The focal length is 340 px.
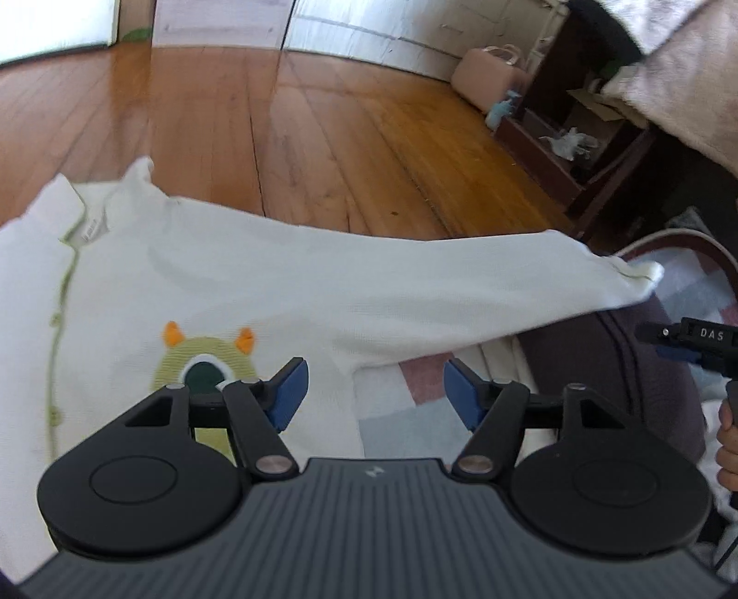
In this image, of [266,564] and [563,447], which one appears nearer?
[266,564]

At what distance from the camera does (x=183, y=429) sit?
0.07 m

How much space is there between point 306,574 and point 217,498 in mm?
23

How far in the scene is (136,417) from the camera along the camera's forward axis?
75 mm

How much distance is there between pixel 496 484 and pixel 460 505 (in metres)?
0.01

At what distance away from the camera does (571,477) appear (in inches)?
2.16

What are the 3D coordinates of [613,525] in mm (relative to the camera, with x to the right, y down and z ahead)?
(43, 40, 41)

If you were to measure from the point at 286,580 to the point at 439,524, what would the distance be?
0.03m

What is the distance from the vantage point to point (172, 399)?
0.283 feet

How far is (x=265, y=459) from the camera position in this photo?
6.6 cm

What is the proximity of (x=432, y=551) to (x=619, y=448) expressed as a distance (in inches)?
1.99

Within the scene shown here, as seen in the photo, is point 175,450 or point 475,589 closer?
point 475,589

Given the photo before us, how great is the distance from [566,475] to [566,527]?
1.5 cm

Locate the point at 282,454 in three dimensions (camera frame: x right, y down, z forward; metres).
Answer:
(-0.020, 0.034, 0.069)

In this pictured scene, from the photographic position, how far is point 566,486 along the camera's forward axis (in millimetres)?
53

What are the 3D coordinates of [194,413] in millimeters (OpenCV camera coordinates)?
(-52, 32, 86)

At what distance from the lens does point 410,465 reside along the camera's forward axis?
2.59 inches

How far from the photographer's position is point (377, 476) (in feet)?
0.20

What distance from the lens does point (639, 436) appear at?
62 millimetres

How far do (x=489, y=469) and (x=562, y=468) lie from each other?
1.6cm

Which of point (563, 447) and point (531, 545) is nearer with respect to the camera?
point (531, 545)
